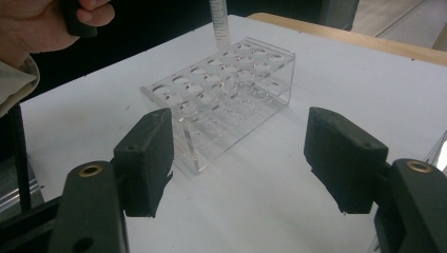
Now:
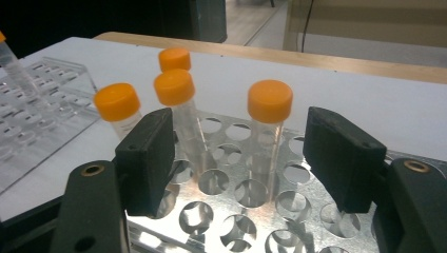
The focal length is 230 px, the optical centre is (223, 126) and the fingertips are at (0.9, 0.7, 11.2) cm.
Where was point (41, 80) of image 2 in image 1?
[251, 62]
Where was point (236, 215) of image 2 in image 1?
out of view
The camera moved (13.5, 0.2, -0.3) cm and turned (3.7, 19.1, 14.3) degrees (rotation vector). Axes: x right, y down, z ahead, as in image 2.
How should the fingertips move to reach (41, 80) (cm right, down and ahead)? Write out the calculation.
Same point in image 1: (251, 62)
Lens distortion: small
With the camera's turn undone = (251, 62) rotated by (-3.7, -19.1, -14.3) degrees = (159, 81)
Parallax in x = 159 - 41 = 118 px
Pixels from centre = 159 - 223 = -64 px
Depth = (focal length × move right - pixels from centre × move ahead) / parallax = (230 × 13.5 - (-64) × (-0.3)) / 118 = (3105 - 19.2) / 118 = 3085.8 / 118 = 26.2 cm
Right of the camera ≈ -21.0 cm
Down from the camera ≈ -5.3 cm
From the fingertips = (right, down, depth) - fingertips = (-21.0, -5.3, 26.2) - (0.9, 0.7, 11.2) = (-21.9, -6.0, 15.0) cm
Between the fingers? no
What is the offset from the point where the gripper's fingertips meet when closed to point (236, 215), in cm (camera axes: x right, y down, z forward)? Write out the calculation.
Same point in image 1: out of view, so can't triangulate
Depth ≈ 12.1 cm
Right of the camera = (x - centre x) × depth / focal length = (236 - 223) × 12.1 / 230 = 0.7 cm
Down from the camera = (y - centre y) × depth / focal length = (215 - 126) × 12.1 / 230 = 4.7 cm
From the fingertips = (right, down, depth) - fingertips = (0.7, 4.7, 12.1) - (0.9, 0.7, 11.2) = (-0.2, 4.0, 0.9) cm
Between the fingers? no
